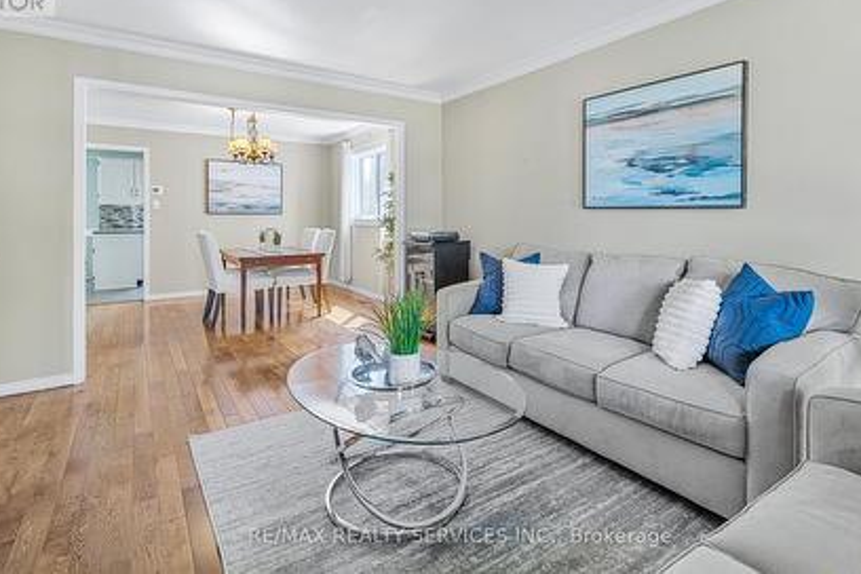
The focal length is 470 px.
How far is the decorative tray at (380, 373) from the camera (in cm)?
203.1
